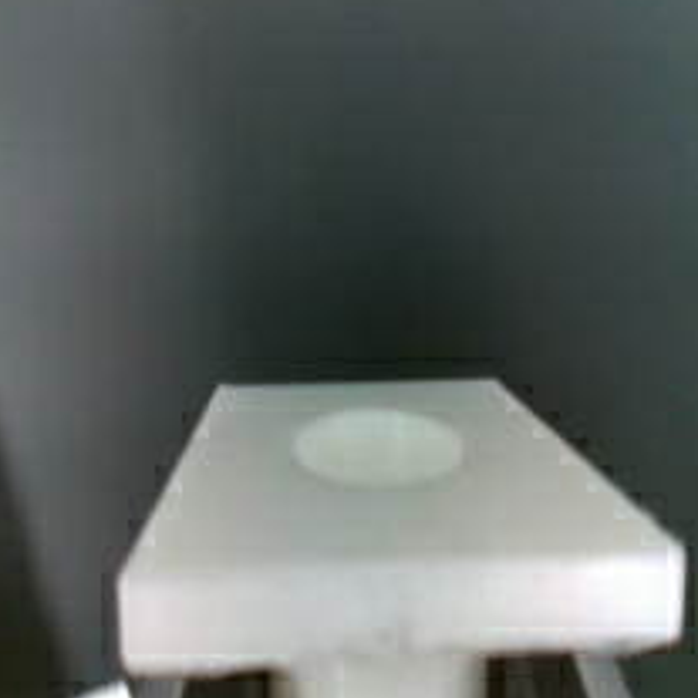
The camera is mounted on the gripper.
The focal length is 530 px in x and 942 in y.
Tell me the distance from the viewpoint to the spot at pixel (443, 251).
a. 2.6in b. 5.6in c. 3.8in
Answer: b
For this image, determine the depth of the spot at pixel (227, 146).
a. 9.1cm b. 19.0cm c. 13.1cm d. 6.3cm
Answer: c
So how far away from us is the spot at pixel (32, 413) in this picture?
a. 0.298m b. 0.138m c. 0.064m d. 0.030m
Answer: b
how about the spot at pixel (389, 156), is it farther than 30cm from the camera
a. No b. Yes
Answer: a
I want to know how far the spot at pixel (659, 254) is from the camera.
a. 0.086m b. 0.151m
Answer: b
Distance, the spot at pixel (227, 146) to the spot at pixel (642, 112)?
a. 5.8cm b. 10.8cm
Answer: b
